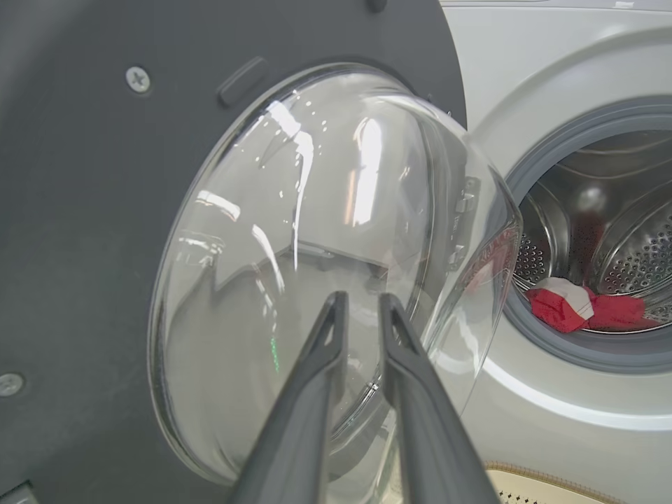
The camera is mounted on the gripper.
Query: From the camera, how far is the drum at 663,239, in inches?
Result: 21.9 inches.
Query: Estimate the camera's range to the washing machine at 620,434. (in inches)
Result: 15.9 inches.
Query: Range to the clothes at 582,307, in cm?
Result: 45.0 centimeters.
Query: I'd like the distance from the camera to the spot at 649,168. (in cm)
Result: 51.5 centimeters.
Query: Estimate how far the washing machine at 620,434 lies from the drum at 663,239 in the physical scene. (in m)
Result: 0.375 meters.
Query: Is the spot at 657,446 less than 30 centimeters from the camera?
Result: No.
